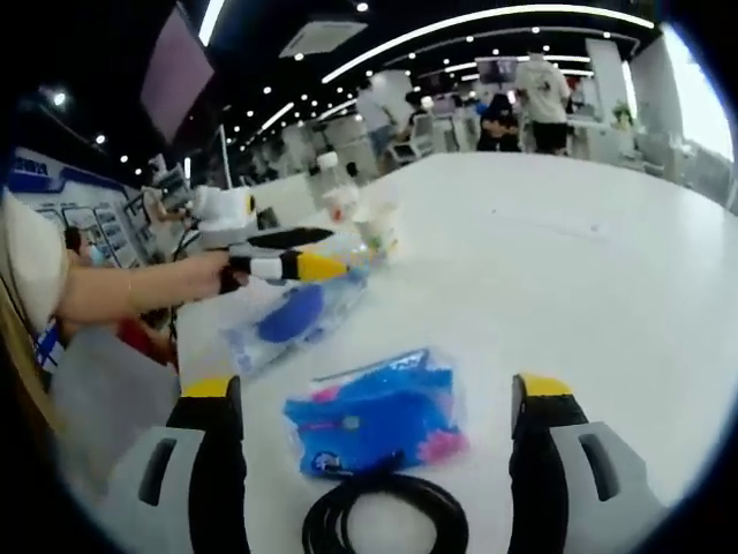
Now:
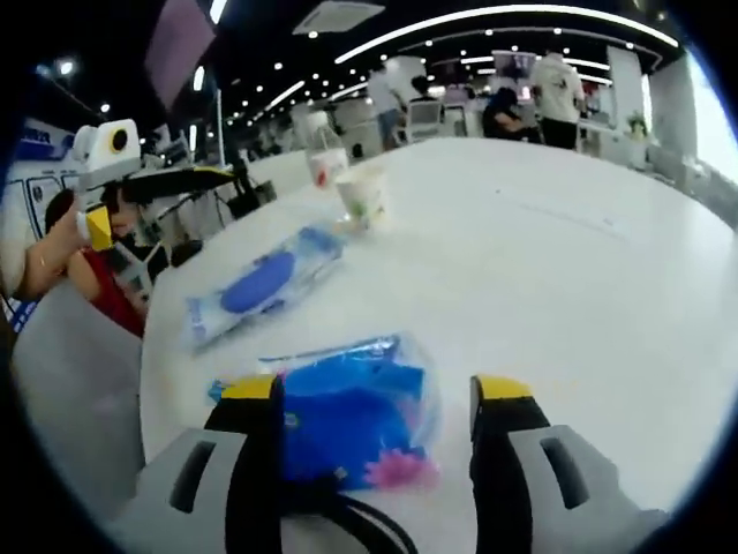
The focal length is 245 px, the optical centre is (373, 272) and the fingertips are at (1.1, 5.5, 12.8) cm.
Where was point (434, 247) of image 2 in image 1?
[445, 270]
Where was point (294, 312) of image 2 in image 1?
[334, 338]
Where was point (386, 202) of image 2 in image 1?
[399, 231]
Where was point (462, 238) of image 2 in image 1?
[469, 260]
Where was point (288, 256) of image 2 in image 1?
[317, 289]
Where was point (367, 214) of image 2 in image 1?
[383, 246]
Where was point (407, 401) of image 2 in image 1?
[442, 394]
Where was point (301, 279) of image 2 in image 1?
[335, 310]
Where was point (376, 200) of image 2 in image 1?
[391, 233]
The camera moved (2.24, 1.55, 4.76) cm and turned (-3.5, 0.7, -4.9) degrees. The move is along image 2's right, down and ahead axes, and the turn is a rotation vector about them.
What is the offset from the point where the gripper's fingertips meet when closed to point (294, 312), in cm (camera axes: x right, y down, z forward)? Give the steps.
Match in image 1: (334, 338)
Lens distortion: small
With the camera's turn undone = (334, 338) rotated by (3.5, -0.7, 4.9) degrees = (327, 319)
Parallax in x = 327 - 294 = 33 px
Pixels from centre = 327 - 373 = -46 px
Depth = (focal length × move right - pixels from centre × move ahead) / parallax = (245 × 2.24 - (-46) × 4.76) / 33 = (548.8 - (-218.96)) / 33 = 767.76 / 33 = 23.3 cm
Right of the camera ≈ -7.9 cm
Down from the camera ≈ 3.9 cm
Offset = (right, down, depth) - fingertips = (-7.9, 3.9, 23.3) - (1.1, 5.5, 12.8) = (-9.0, -1.6, 10.5) cm
Between the fingers? no
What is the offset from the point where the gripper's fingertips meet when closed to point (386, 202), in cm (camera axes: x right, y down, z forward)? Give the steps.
Match in image 1: (399, 231)
Lens distortion: too large to triangulate
Estimated depth ≈ 29.9 cm
Right of the camera ≈ 1.7 cm
Down from the camera ≈ -8.8 cm
Offset = (right, down, depth) - fingertips = (1.7, -8.8, 29.9) - (1.1, 5.5, 12.8) = (0.6, -14.3, 17.1) cm
Between the fingers? no
